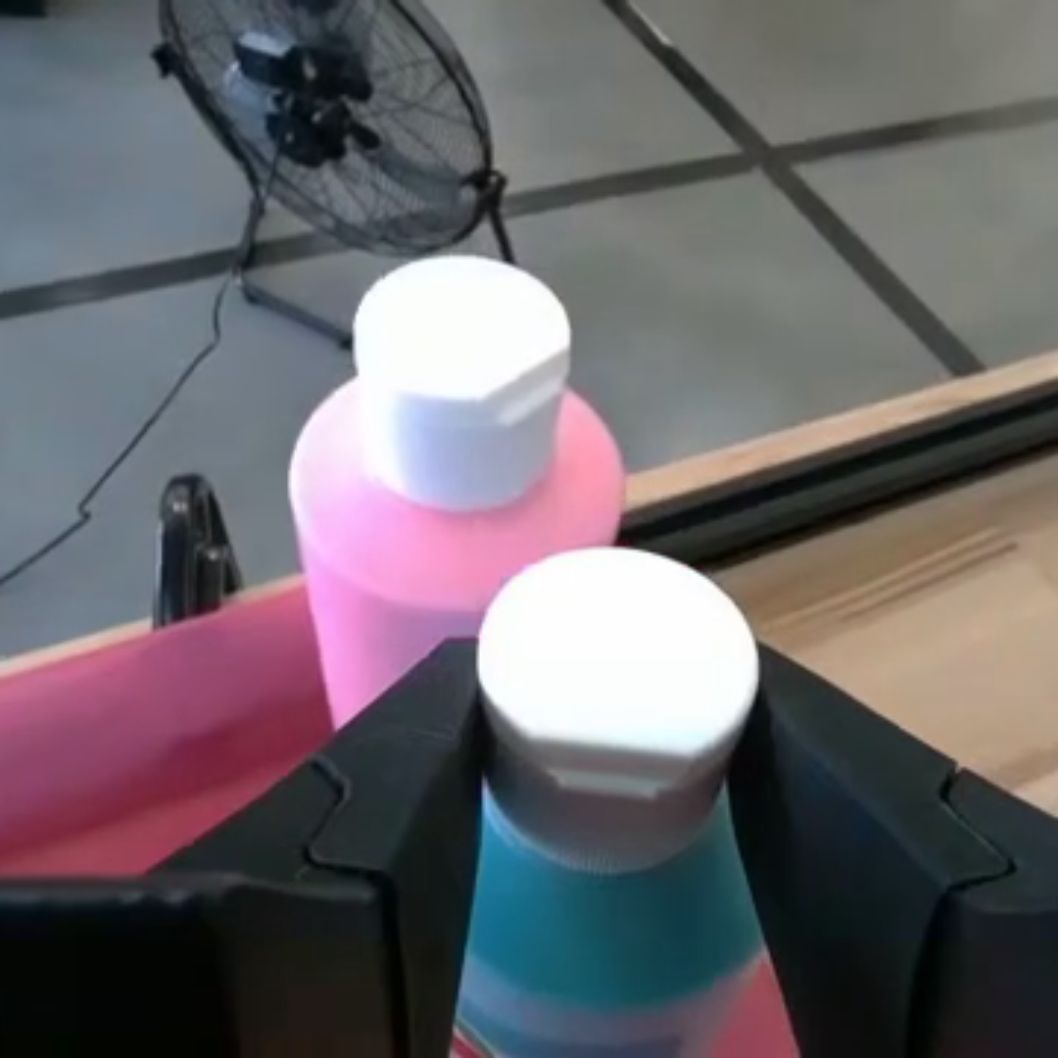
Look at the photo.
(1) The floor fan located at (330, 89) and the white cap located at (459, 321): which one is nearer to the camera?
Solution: the white cap
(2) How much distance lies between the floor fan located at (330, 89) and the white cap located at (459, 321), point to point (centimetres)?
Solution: 139.6 cm
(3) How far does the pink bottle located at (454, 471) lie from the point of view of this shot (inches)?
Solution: 4.8 in
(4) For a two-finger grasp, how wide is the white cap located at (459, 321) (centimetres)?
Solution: 2.6 cm
